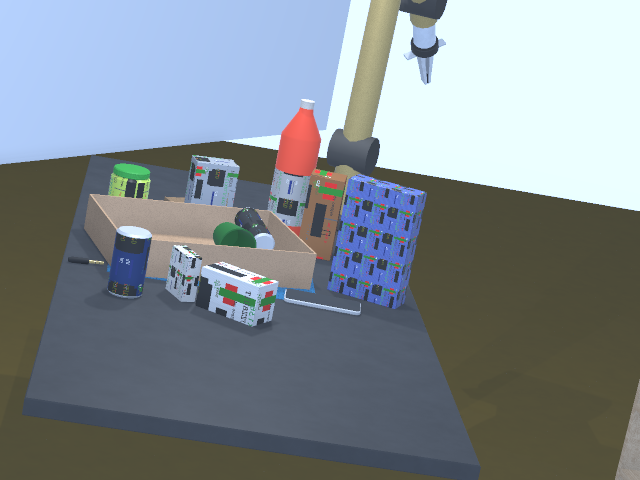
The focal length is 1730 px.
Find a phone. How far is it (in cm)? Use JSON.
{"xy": [322, 301], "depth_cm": 337.6}
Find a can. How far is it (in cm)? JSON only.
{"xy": [129, 262], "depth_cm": 317.3}
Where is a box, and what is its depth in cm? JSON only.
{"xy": [183, 273], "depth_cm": 322.9}
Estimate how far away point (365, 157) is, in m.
3.918
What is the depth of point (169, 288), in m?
3.279
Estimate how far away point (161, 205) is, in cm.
362.8
